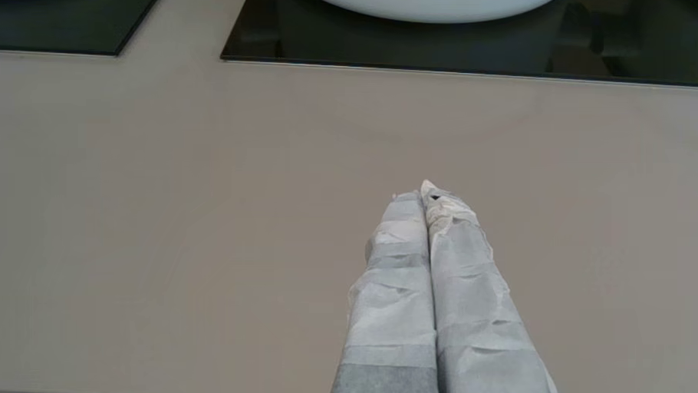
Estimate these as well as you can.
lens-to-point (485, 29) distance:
421 millimetres
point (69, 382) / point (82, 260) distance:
73 millimetres
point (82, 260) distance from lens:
286 millimetres
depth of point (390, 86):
378 millimetres
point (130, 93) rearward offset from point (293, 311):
125 millimetres
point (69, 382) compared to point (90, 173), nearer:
point (69, 382)
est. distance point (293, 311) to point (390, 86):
197 millimetres
